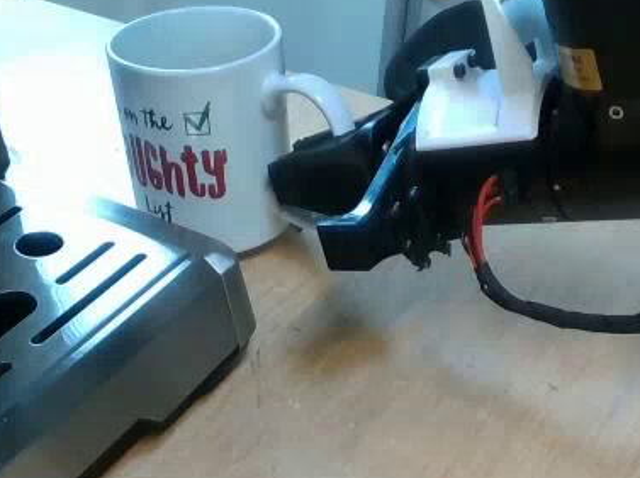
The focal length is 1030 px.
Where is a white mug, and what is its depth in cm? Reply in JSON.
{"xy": [202, 85], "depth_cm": 44.0}
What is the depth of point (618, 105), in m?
0.339
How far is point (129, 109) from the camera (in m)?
0.463
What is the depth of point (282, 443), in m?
0.412
